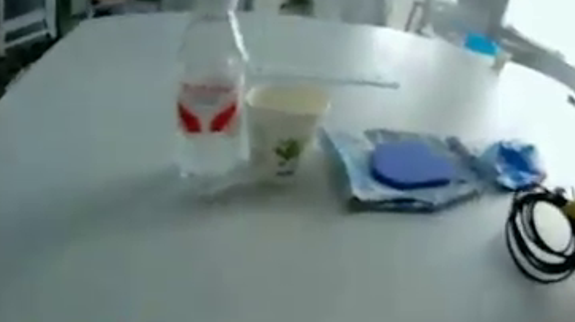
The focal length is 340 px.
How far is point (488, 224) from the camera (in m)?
0.337
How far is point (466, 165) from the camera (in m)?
0.403
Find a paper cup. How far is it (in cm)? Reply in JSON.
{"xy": [278, 132], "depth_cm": 26.8}
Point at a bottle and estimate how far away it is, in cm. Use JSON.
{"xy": [215, 56], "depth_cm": 21.2}
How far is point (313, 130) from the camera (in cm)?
28.4
